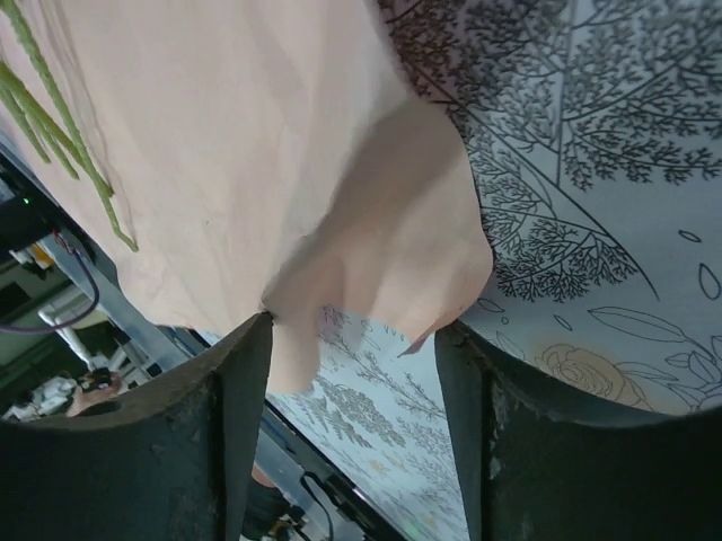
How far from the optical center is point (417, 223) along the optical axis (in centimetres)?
12.7

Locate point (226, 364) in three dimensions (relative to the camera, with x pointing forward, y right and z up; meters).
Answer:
(0.099, -0.030, -0.021)

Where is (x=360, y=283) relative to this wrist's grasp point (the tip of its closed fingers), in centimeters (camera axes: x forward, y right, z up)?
(1.6, 0.3, 1.3)

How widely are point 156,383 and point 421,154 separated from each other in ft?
0.263

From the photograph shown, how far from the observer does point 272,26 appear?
0.115 m

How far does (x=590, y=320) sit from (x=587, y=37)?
0.068 meters

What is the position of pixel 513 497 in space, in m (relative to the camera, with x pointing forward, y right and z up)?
(0.076, 0.027, -0.039)

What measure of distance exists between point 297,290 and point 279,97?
0.073 metres

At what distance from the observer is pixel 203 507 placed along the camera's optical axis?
0.267 ft

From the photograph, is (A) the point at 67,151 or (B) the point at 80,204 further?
(B) the point at 80,204

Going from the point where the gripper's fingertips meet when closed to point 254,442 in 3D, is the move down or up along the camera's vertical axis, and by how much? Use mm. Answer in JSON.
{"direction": "down", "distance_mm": 29}

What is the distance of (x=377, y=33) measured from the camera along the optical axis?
0.097m

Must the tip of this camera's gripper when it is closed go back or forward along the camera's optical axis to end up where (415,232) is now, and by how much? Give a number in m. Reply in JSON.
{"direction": "back", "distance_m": 0.020}

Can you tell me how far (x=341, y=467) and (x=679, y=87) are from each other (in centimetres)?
41.4

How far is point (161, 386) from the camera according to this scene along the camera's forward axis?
87 millimetres

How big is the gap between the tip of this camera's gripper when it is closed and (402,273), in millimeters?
24

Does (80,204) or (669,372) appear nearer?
(669,372)

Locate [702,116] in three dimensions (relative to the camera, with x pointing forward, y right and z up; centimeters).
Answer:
(7.1, 5.6, 2.5)

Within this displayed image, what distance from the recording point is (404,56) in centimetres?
10.0

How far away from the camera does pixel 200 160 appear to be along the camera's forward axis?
19.5cm

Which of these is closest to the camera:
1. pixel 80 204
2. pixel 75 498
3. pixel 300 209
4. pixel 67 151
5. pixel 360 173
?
pixel 75 498

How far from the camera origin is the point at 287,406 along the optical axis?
0.408m

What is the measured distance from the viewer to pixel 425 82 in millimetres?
101

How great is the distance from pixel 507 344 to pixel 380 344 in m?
0.071

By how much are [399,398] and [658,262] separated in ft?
0.506

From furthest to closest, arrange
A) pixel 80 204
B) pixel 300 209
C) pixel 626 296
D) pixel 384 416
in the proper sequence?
pixel 80 204, pixel 384 416, pixel 300 209, pixel 626 296

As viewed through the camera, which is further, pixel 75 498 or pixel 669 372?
pixel 669 372
